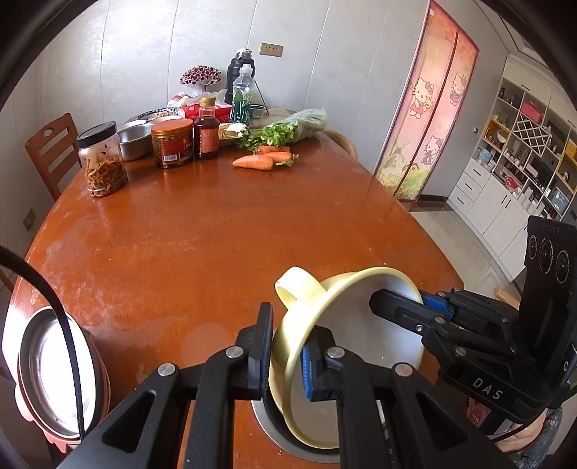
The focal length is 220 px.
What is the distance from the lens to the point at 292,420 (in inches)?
3.17

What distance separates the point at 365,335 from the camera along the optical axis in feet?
0.477

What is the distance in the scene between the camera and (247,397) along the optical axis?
0.215 feet

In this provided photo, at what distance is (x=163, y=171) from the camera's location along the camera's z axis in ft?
1.354

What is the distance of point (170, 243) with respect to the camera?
11.22 inches

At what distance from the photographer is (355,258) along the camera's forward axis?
32.7 centimetres

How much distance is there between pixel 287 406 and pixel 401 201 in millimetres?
2468

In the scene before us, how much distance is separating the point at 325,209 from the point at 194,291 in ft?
0.887

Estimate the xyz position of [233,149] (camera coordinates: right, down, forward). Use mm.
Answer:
(-139, -269, 526)

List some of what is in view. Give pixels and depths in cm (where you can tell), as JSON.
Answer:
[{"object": "water bottle", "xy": [243, 97]}, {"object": "black flask", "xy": [234, 73]}, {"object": "steel basin", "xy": [135, 141], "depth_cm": 38.7}, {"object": "small handle lug", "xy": [292, 289], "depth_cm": 10.0}, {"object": "dark sauce bottle", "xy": [206, 132], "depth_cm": 41.4}, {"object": "black lid", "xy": [97, 135]}]

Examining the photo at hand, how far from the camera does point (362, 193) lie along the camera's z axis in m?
0.477

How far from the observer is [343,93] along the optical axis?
1.102m

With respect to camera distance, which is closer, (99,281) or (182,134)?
(99,281)

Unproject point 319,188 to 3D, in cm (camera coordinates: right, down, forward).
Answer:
(7.0, -13.5, 45.3)

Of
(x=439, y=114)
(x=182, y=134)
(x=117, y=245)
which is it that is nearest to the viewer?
(x=117, y=245)

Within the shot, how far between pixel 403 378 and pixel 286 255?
25.4 cm

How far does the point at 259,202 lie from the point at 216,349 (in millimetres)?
258

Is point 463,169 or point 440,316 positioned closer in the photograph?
point 440,316
